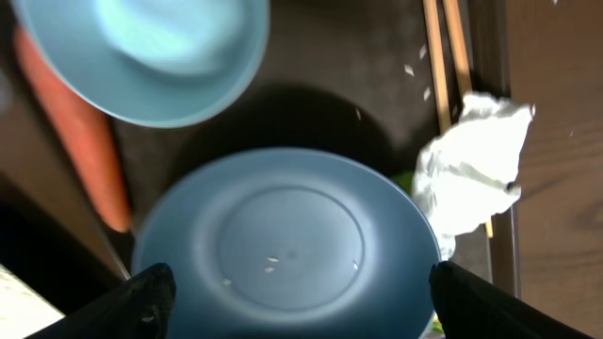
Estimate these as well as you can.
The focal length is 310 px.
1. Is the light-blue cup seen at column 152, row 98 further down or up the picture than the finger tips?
Up
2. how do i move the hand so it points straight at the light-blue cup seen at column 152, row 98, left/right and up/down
Left: 89 mm, up: 31 mm
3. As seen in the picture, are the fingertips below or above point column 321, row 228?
Below
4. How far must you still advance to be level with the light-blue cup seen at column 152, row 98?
109 mm
